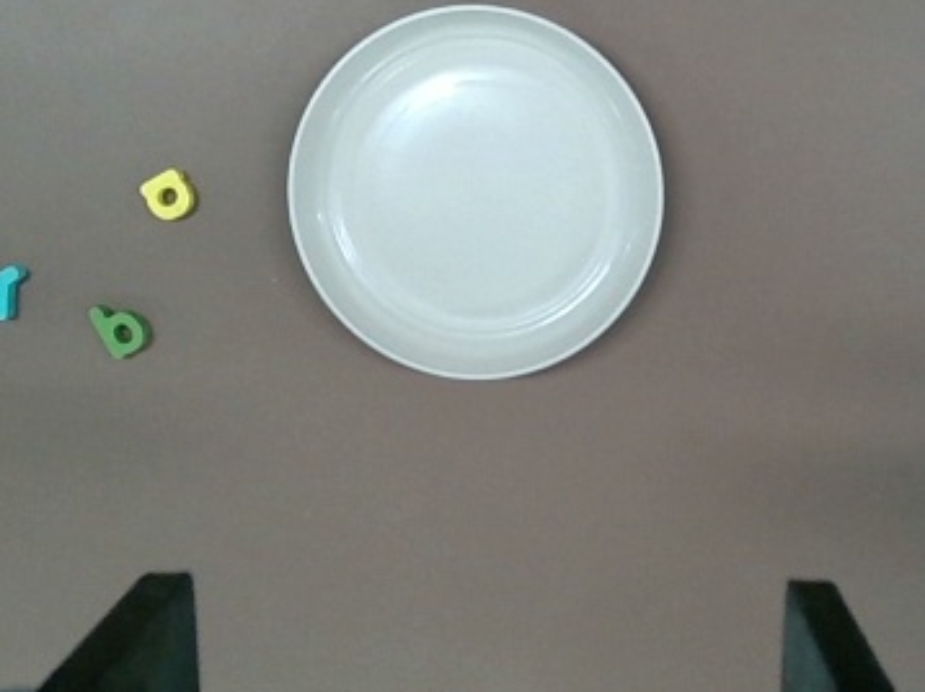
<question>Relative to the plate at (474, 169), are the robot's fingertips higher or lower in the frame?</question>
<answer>lower</answer>
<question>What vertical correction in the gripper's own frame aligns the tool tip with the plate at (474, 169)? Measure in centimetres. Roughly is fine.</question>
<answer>5 up</answer>
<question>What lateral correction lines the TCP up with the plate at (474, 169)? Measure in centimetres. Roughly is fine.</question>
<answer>3 left</answer>
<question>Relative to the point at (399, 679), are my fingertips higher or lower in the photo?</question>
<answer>higher</answer>
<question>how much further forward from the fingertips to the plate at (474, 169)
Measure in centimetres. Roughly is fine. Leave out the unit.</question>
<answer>39</answer>
